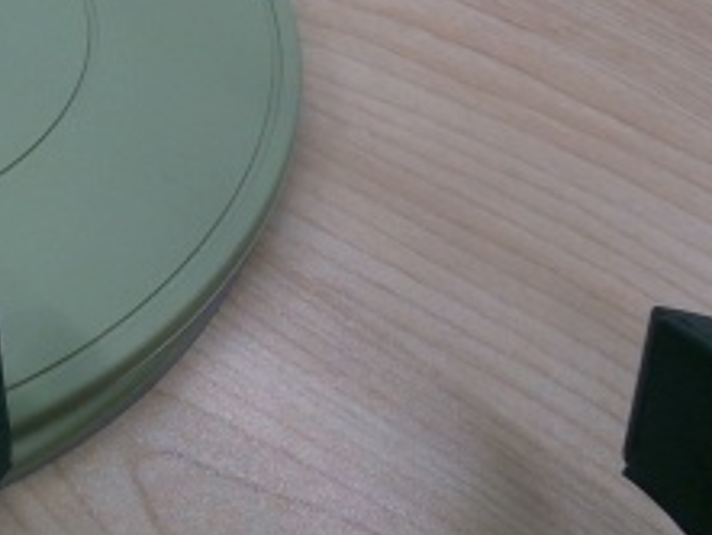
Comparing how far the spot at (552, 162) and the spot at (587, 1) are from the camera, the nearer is the spot at (552, 162).
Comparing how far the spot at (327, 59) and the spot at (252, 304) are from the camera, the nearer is the spot at (252, 304).
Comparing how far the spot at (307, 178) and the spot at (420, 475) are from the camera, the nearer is the spot at (420, 475).
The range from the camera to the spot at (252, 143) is 127 millimetres.
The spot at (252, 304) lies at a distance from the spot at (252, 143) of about 29 millimetres.
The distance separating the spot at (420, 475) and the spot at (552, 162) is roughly 74 millimetres.
